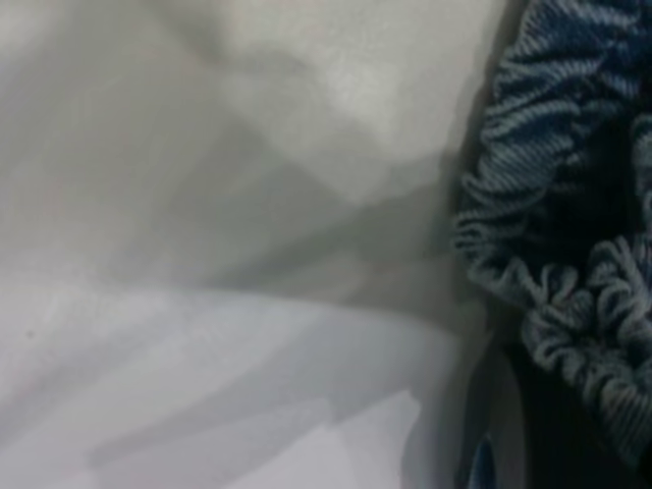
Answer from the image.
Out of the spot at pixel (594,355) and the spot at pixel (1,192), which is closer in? spot at pixel (1,192)
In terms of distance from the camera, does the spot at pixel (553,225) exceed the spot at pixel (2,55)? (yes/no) Yes
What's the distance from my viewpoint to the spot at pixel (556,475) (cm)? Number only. 8.3
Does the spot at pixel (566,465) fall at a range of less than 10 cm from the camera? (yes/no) Yes
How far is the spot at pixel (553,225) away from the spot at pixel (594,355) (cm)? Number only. 3.0
